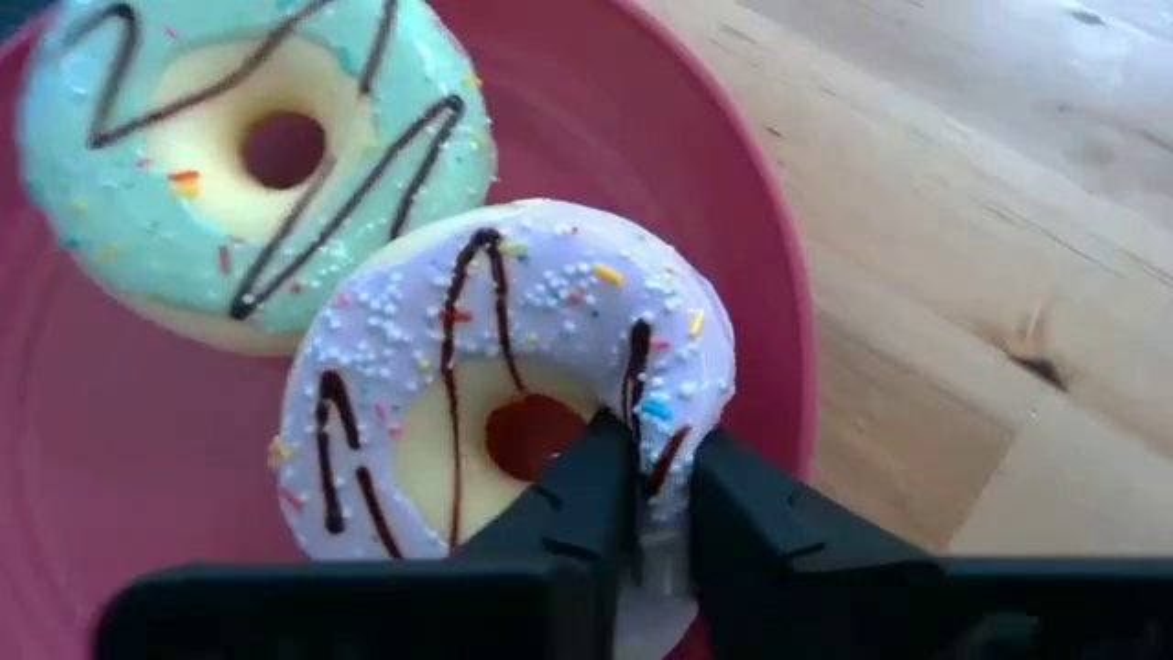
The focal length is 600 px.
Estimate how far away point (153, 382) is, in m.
0.137
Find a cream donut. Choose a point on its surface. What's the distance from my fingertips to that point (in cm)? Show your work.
Where the fingertips would meet: pixel (656, 434), depth ≈ 10.9 cm
Cream donut: pixel (222, 250), depth ≈ 10.5 cm
Ahead = object depth − fingertip depth = 10.5 − 10.9 = -0.4 cm
Right of the fingertips ≈ -7.7 cm
Down from the fingertips ≈ -3.3 cm
Straight-line distance = √(ahead² + right² + down²) = √((-0.4)² + (-7.7)² + (-3.3)²) = 8.4 cm
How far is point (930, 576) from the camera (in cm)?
3.7
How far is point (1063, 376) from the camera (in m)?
0.118
